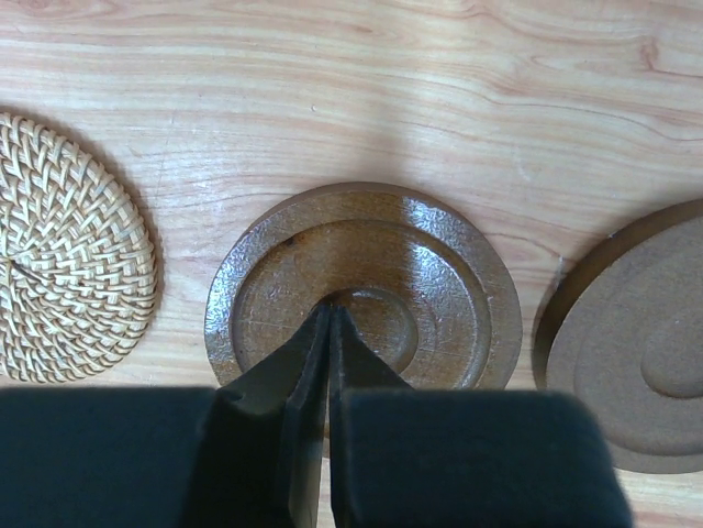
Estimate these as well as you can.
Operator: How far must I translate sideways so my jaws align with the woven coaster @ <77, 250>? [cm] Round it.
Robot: 9 cm left
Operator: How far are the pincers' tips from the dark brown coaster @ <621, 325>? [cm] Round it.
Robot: 10 cm
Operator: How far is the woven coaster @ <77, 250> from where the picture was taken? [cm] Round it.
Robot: 14 cm
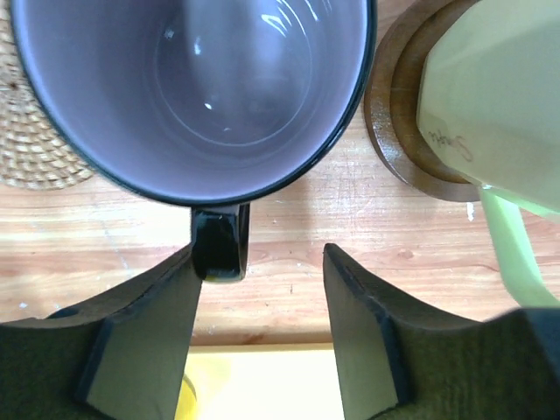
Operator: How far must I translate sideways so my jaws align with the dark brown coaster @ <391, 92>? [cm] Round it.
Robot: 6 cm right
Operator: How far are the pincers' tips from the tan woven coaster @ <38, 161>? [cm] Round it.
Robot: 13 cm
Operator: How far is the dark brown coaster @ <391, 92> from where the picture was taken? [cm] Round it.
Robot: 17 cm
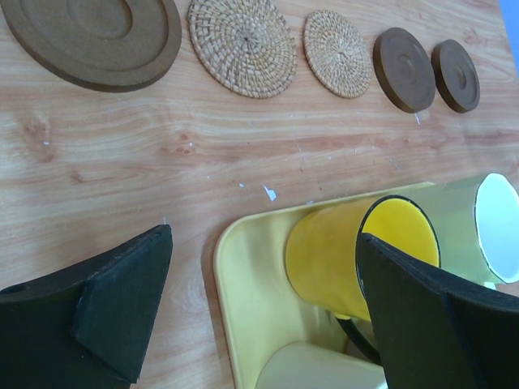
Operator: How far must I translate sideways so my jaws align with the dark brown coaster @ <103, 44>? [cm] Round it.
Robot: 11 cm left
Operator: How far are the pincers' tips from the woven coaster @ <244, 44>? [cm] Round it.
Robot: 20 cm
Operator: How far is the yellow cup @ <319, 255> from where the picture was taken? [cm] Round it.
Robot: 22 cm
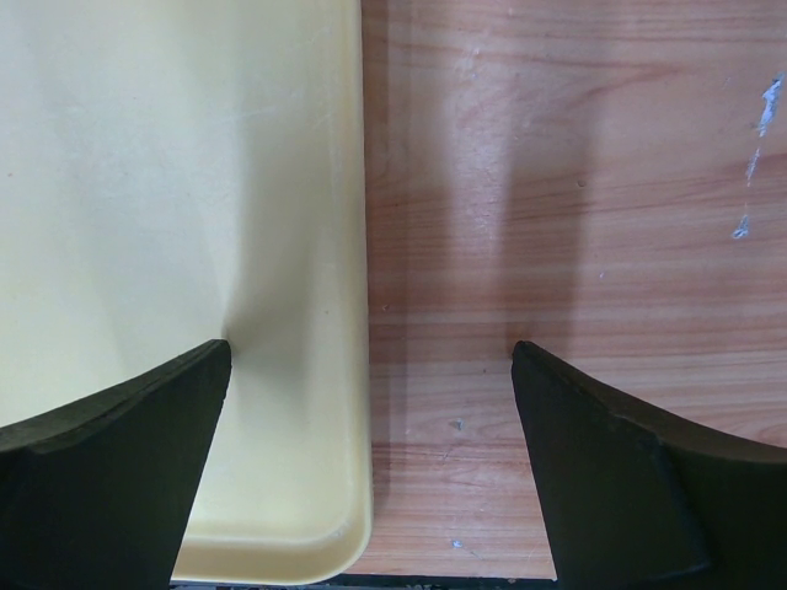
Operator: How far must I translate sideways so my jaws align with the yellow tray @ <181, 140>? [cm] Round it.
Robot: 5 cm left
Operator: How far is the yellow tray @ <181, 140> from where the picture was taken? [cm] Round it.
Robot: 13 cm
